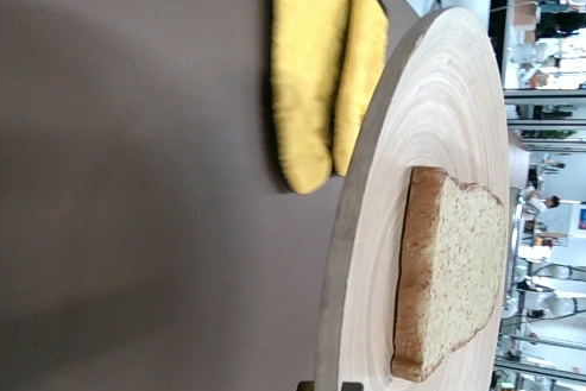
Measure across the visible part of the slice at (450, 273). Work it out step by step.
True size ≈ 10.1 cm
Opposite edges: (440, 362), (461, 184)
Size in the image = √((461 − 440)² + (362 − 184)²) = 179 px
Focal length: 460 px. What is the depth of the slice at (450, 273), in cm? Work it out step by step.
Distance from the camera = focal length × true size / size in the image = 460 × 10.1 / 179 = 26.0 cm
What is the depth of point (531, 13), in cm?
208.0
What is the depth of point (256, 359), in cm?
41.8
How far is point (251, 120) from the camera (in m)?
0.375
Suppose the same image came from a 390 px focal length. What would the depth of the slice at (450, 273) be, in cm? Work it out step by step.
Distance from the camera = focal length × true size / size in the image = 390 × 10.1 / 179 = 22.0 cm
